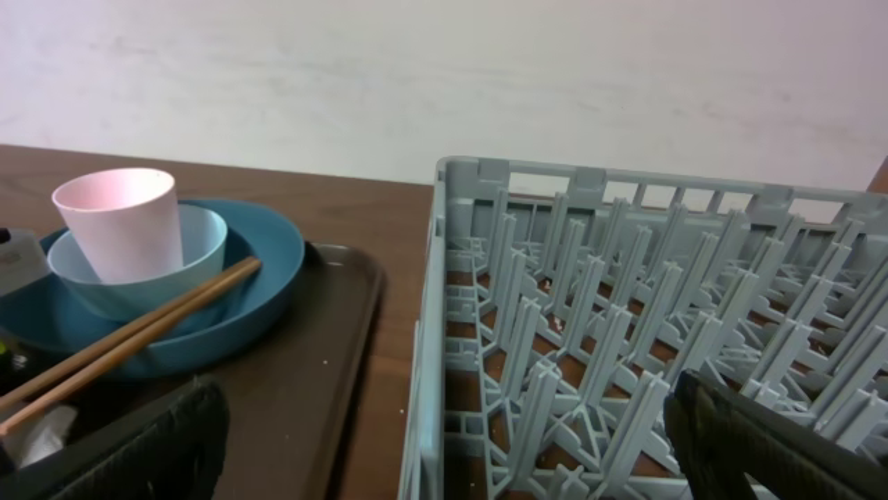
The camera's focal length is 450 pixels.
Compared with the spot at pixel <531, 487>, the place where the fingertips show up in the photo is higher.
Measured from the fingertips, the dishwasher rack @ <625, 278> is 340 mm away.
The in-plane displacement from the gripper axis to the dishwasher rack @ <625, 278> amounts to 160 mm right and 116 mm down.
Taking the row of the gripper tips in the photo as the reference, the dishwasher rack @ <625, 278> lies above it.
